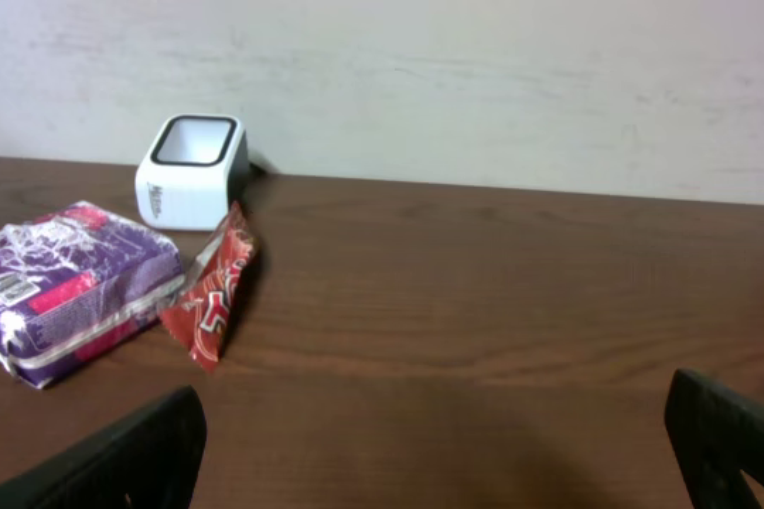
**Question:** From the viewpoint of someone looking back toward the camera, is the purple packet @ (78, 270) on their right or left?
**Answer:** Right.

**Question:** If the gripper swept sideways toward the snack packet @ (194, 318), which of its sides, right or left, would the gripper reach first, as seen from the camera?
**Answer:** Right.

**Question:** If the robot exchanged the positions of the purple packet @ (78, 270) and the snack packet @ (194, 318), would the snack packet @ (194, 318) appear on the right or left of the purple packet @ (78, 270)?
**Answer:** Left.

